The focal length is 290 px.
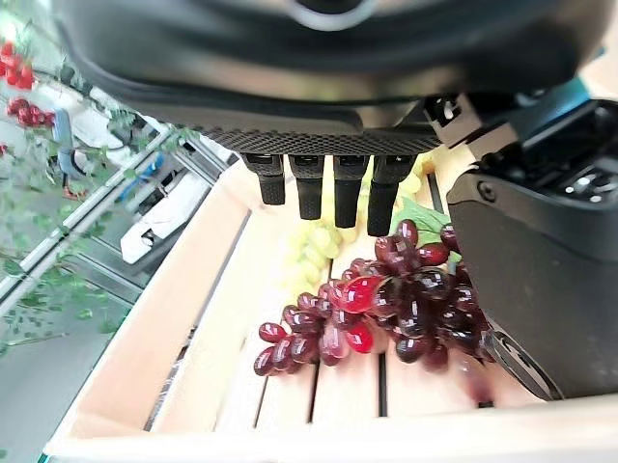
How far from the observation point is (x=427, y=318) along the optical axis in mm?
196

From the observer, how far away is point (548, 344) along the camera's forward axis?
6.8 centimetres

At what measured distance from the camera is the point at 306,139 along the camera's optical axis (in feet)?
0.29

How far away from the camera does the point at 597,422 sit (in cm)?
7.2

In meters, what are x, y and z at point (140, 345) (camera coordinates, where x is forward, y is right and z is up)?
(0.269, -0.169, -0.096)

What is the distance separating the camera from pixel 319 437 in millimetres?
118

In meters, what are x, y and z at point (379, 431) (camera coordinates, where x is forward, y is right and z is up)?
(0.109, 0.021, -0.071)

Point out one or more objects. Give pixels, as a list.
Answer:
- red grapes [386, 308]

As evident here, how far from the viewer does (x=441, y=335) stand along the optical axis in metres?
0.20

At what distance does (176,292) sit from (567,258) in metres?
0.33

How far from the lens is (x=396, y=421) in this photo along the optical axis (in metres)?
0.11

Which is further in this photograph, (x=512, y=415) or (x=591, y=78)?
(x=591, y=78)

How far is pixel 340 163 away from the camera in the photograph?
0.13 metres

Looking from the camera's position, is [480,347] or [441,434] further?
[480,347]

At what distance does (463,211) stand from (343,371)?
0.20 meters

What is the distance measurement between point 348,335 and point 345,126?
0.20 meters

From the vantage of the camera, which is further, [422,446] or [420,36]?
[422,446]

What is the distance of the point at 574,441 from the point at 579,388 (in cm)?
1.6
